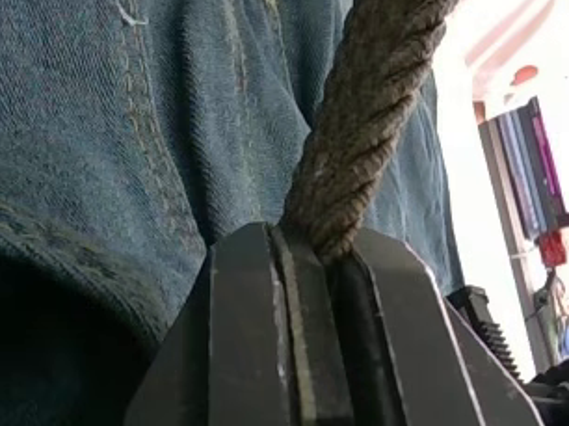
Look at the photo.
- sensor-to-brown strap located at column 385, row 54 distance: 8.0 cm.
- the surface at column 225, row 118 or the surface at column 110, row 298 in front: The surface at column 110, row 298.
- farther item, the surface at column 6, row 233 vs the surface at column 10, row 4: The surface at column 10, row 4.
